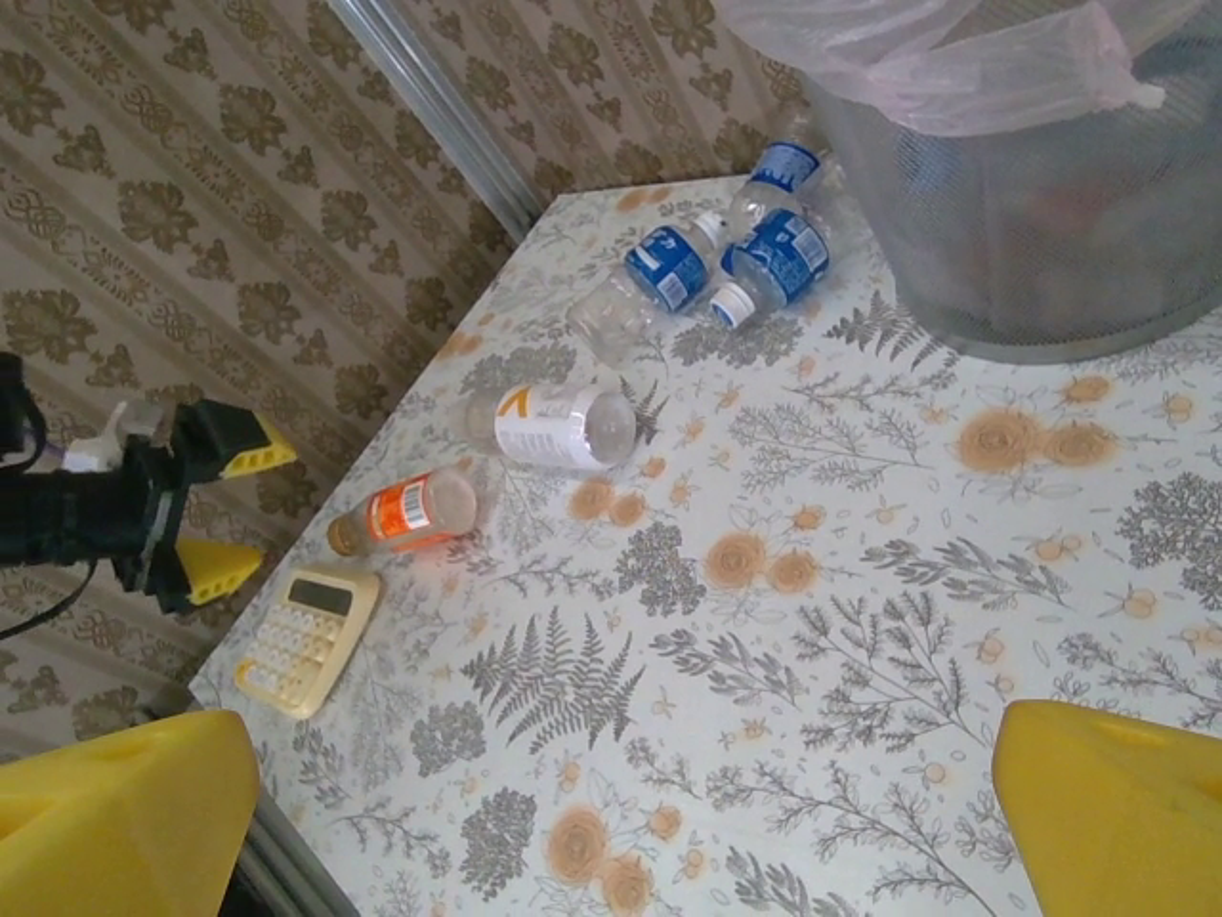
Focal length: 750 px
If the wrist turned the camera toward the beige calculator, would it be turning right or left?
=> Left.
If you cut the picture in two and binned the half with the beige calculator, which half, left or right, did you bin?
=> Left.
